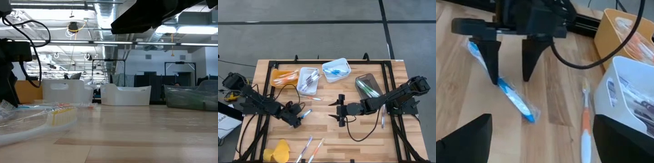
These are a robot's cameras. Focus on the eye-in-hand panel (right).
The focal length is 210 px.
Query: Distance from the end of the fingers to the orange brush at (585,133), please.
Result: Approx. 23.9 centimetres
